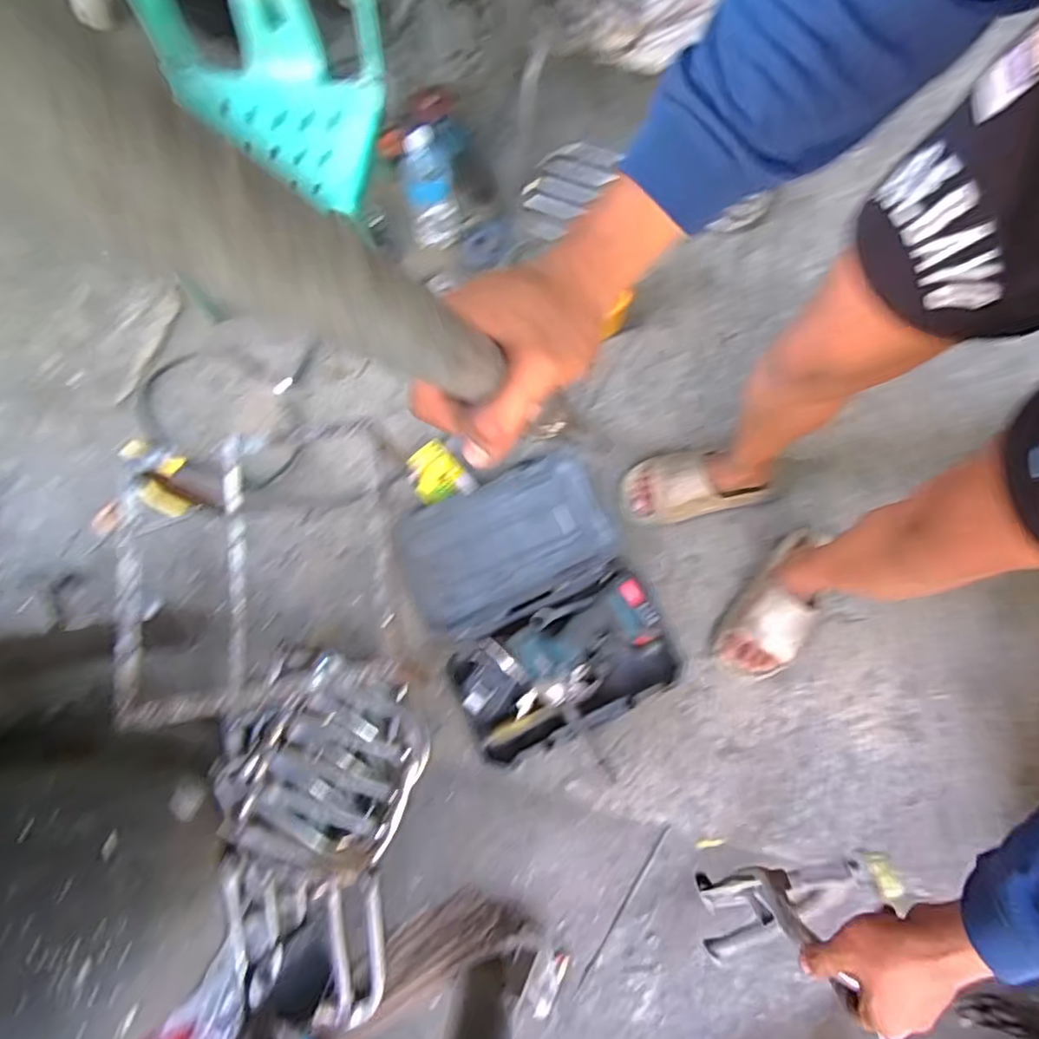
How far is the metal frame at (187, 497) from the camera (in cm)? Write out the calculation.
Edges: (114, 672), (424, 674)
Actual size ≈ 42.2 cm
Apparent size = √((424 − 114)² + (674 − 672)²) = 310 px
Focal length ≈ 620 px
Distance from the camera = focal length × actual size / apparent size = 620 × 42.2 / 310 = 84.4 cm
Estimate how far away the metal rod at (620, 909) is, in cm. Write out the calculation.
Edges: (667, 824), (578, 992)
Actual size ≈ 30.4 cm
Apparent size = √((667 − 578)² + (992 − 824)²) = 190 px
Distance from the camera = focal length × actual size / apparent size = 620 × 30.4 / 190 = 99.2 cm
